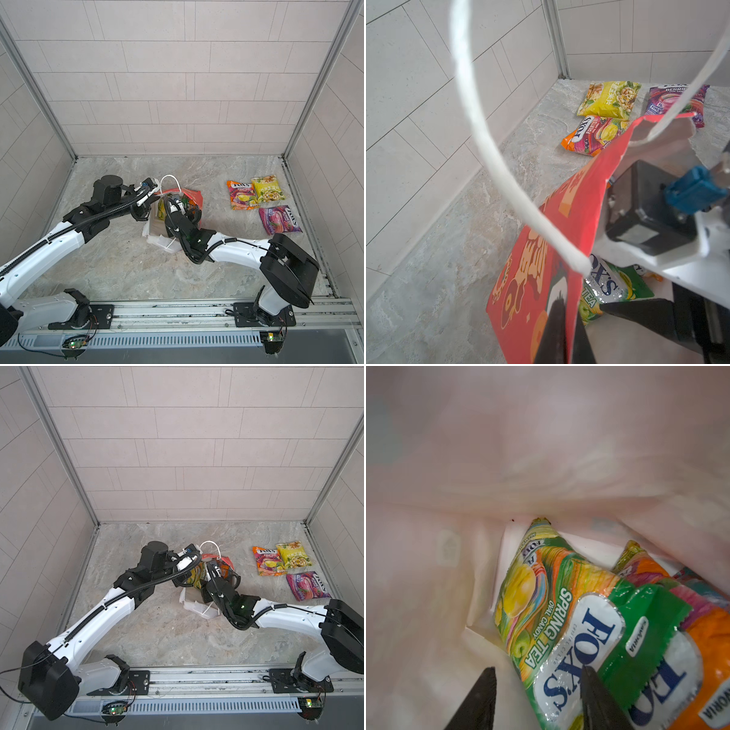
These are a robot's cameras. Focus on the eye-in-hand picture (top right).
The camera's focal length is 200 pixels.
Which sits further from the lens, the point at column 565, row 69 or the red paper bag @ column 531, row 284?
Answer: My answer is the point at column 565, row 69.
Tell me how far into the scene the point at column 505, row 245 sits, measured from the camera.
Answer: About 41.7 cm.
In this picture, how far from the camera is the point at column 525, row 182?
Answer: 50.3 cm from the camera.
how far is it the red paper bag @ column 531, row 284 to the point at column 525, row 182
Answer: Roughly 37.8 cm in a straight line.
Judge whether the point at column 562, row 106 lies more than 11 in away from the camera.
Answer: yes
